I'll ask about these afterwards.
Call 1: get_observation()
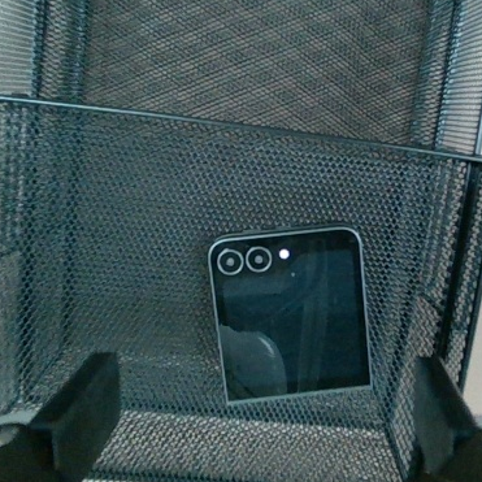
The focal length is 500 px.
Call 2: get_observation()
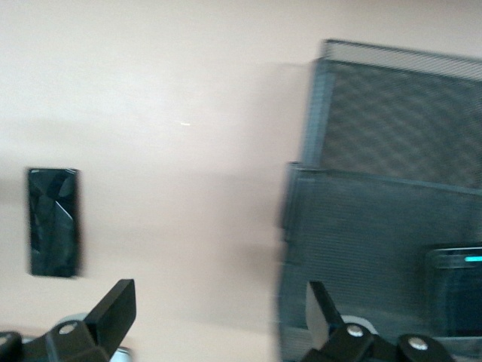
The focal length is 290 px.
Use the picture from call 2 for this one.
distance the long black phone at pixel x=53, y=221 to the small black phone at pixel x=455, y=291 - 48.6 cm
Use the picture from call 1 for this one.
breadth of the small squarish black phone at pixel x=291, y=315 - 7.0 cm
